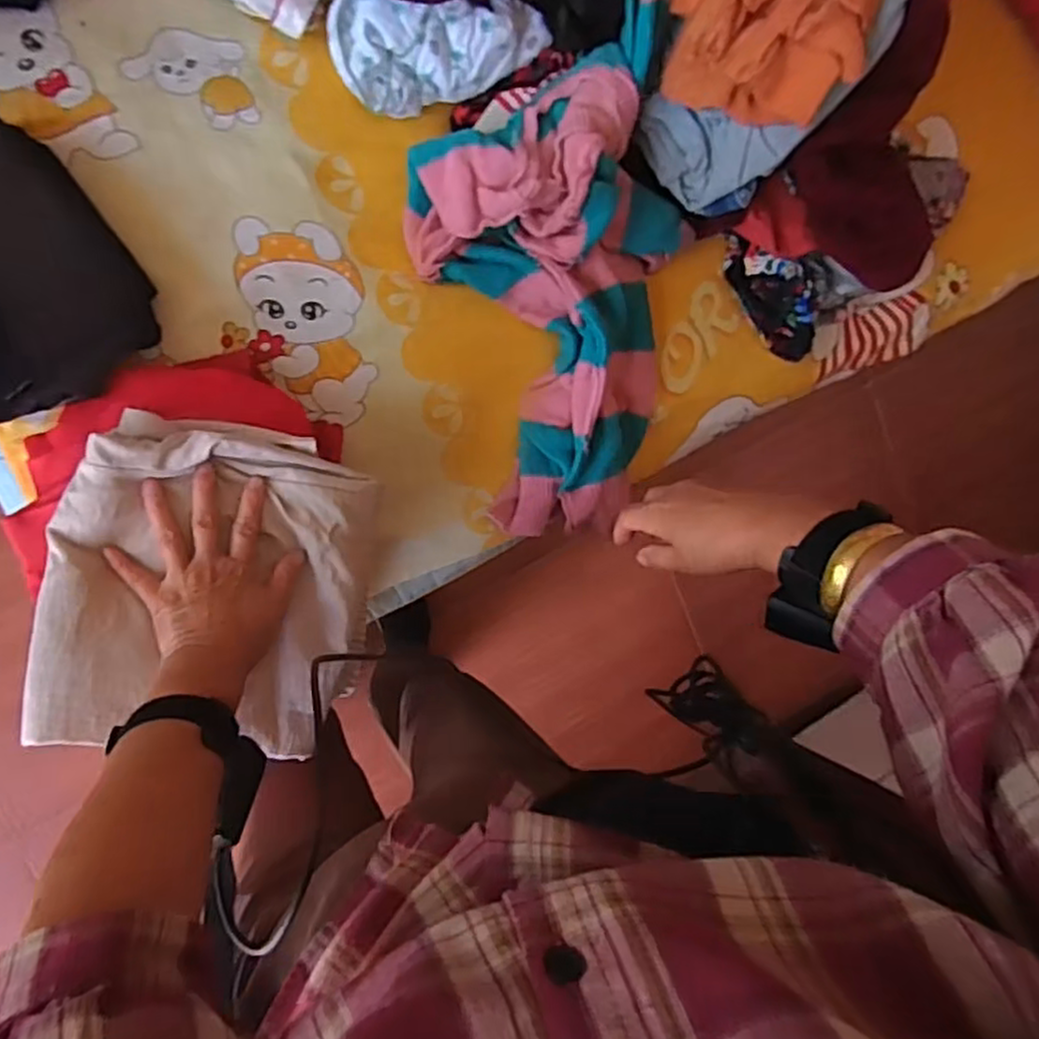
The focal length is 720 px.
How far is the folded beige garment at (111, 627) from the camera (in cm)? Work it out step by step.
Opposite edges: (39, 586), (367, 584)
Physical span: about 25.0 cm
Span in pixels = sqrt((367 - 39)^2 + (586 - 584)^2) = 328 px
Depth = focal length * physical span / span in pixels = 720 * 25.0 / 328 = 54.9 cm
